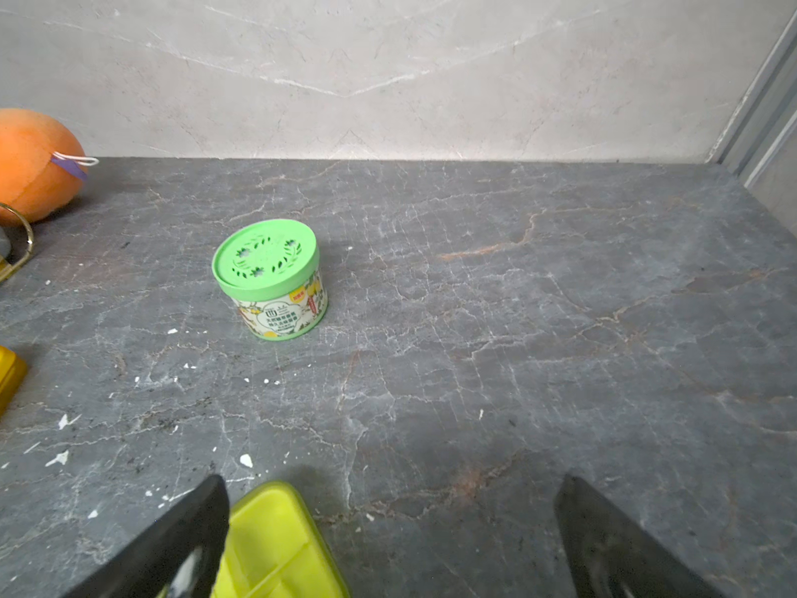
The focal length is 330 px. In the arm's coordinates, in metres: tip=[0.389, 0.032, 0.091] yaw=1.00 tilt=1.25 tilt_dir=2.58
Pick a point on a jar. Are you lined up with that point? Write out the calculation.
Jar: pixel (270, 280)
Where the gripper would land if lowered vertically: (409, 556)
Error right in the image ≈ -0.083 m
Error up in the image ≈ 0.122 m
Image right, in the arm's axes = (cos(yaw), sin(yaw)) = (cos(1.00), sin(1.00)) = (0.540, 0.841)
Image up, in the arm's axes = (-sin(yaw), cos(yaw)) = (-0.841, 0.540)
Move = error right × image right + error up × image up = -0.083 × (0.540, 0.841) + 0.122 × (-0.841, 0.540) = (-0.147, -0.004) m
Target = tip + move = (0.389, 0.032) + (-0.147, -0.004) = (0.242, 0.028) m
Length of the move = √((-0.147)² + (-0.004)²) = 0.147 m
Lined up (within 0.02 m)? 0.147 ≥ 0.02, so no
